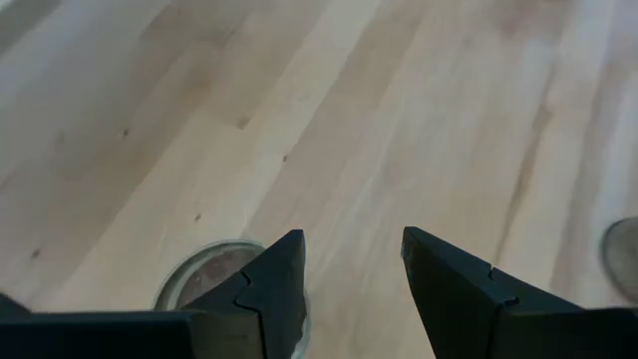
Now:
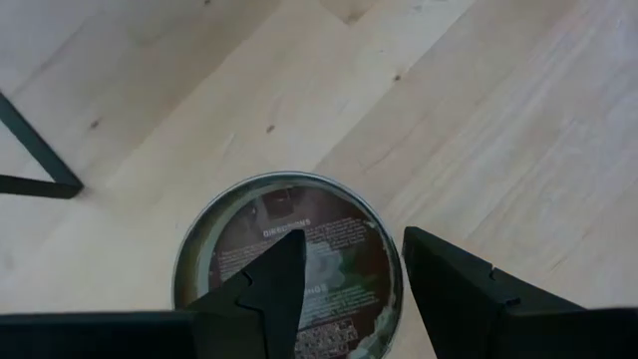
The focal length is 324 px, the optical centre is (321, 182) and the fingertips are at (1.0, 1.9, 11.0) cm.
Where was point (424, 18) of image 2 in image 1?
[294, 113]
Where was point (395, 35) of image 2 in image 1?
[276, 129]
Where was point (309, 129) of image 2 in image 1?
[228, 210]
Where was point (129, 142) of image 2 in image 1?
[70, 261]
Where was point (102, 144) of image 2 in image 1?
[45, 272]
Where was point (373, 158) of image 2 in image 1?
[281, 219]
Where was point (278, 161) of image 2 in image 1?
[209, 240]
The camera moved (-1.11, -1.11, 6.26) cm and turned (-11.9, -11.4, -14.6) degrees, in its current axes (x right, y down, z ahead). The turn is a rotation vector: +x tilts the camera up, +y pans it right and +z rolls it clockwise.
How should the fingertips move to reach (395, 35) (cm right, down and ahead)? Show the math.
Match in image 1: (276, 129)
Lens distortion: small
With the camera's turn undone = (276, 129) rotated by (11.9, 11.4, 14.6) degrees = (364, 55)
Disparity in x = 364 - 395 = -31 px
Pixels from centre = 364 - 321 = 43 px
Depth = (focal length × move right - pixels from centre × move ahead) / disparity = (324 × (-1.11) - 43 × 6.26) / (-31) = (-359.64 - 269.18) / (-31) = -628.82 / (-31) = 20.3 cm
Right of the camera = (x - centre x) × depth / focal length = (395 - 321) × 20.3 / 324 = 4.6 cm
Down from the camera = (y - centre y) × depth / focal length = (35 - 182) × 20.3 / 324 = -9.2 cm
From the fingertips = (right, down, depth) - fingertips = (4.6, -9.2, 20.3) - (1.0, 1.9, 11.0) = (3.6, -11.1, 9.3) cm
If I closed now, would that point be between the fingertips? no
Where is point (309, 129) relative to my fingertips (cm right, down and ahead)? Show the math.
Match in image 1: (228, 210)
Lens distortion: small
With the camera's turn undone = (228, 210) rotated by (11.9, 11.4, 14.6) degrees = (298, 127)
Disparity in x = 298 - 309 = -11 px
Pixels from centre = 298 - 321 = -23 px
Depth = (focal length × move right - pixels from centre × move ahead) / disparity = (324 × (-1.11) - (-23) × 6.26) / (-11) = (-359.64 - (-143.98)) / (-11) = -215.66 / (-11) = 19.6 cm
Right of the camera = (x - centre x) × depth / focal length = (309 - 321) × 19.6 / 324 = -0.7 cm
Down from the camera = (y - centre y) × depth / focal length = (129 - 182) × 19.6 / 324 = -3.2 cm
From the fingertips = (right, down, depth) - fingertips = (-0.7, -3.2, 19.6) - (1.0, 1.9, 11.0) = (-1.7, -5.1, 8.6) cm
If I closed now, would that point be between the fingertips? no
